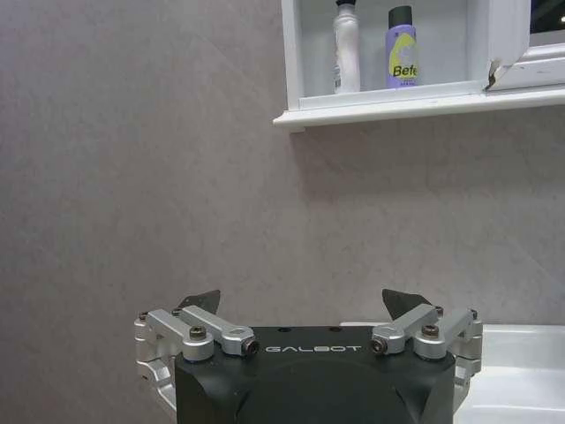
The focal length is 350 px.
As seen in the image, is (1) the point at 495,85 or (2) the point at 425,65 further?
(2) the point at 425,65

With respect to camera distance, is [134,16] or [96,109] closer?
[134,16]

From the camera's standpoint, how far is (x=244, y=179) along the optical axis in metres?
0.679

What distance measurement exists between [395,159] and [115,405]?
847mm

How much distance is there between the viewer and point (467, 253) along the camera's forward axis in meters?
0.620

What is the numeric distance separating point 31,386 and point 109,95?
0.747 m

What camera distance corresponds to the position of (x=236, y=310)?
0.728 metres

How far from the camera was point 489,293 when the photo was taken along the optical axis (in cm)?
62.4

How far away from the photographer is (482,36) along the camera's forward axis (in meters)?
0.484

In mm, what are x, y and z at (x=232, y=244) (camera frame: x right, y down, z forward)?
(-102, 56, 705)

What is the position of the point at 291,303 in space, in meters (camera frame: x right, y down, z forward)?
(0.017, 0.174, 0.701)

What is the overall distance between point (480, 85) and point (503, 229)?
263 millimetres

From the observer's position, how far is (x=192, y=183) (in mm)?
701

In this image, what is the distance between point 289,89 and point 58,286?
0.694 meters

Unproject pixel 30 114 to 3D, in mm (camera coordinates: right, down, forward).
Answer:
(-545, -221, 747)

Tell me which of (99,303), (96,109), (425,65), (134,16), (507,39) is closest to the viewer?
(507,39)

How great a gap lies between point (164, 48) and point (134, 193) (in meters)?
0.294

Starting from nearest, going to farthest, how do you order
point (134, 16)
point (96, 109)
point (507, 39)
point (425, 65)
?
point (507, 39) < point (425, 65) < point (134, 16) < point (96, 109)

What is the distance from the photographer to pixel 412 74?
0.523m

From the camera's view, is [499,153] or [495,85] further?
[499,153]

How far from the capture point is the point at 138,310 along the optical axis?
77.8 cm

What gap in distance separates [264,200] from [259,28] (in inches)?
12.35

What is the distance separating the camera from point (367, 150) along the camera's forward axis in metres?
0.624
